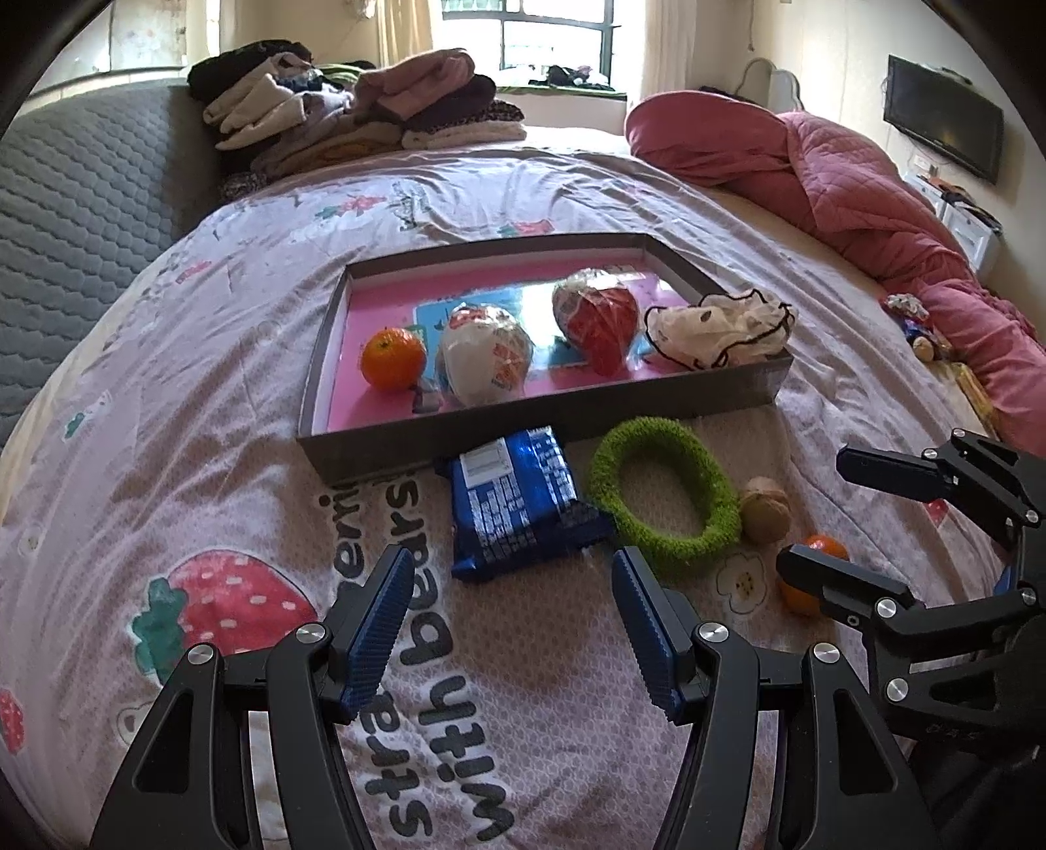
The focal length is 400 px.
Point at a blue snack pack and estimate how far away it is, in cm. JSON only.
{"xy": [521, 512], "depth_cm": 15.6}
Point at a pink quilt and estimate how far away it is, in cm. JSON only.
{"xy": [801, 163], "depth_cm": 50.8}
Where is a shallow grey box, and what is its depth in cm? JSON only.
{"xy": [408, 444], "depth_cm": 19.0}
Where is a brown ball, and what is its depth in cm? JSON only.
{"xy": [764, 500], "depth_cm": 15.5}
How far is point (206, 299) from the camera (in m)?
0.345
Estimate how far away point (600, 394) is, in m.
0.195
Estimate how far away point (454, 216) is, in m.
0.452
